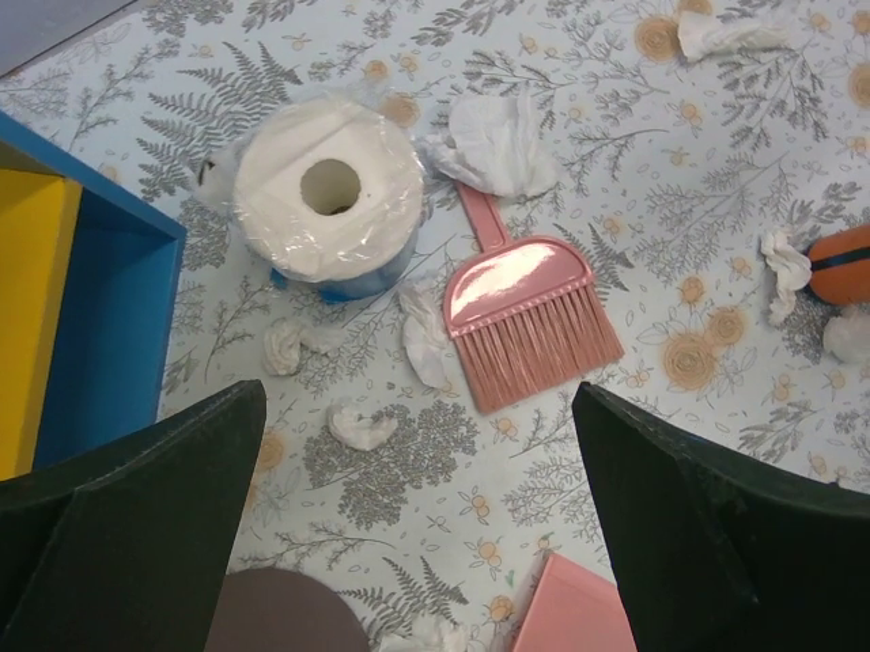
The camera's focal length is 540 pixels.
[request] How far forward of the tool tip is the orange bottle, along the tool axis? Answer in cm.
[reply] The orange bottle is 20.5 centimetres ahead.
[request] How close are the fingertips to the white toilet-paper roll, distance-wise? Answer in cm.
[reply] Looks like 20.3 centimetres.
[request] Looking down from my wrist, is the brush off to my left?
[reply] No
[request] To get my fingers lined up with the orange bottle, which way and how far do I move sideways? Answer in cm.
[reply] I'd say 30.0 centimetres right.
